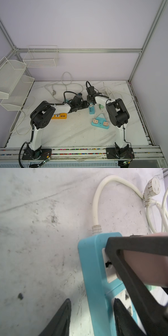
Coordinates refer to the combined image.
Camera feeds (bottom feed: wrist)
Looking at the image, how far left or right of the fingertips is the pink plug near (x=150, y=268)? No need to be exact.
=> Best guess: 0.05m to the right.
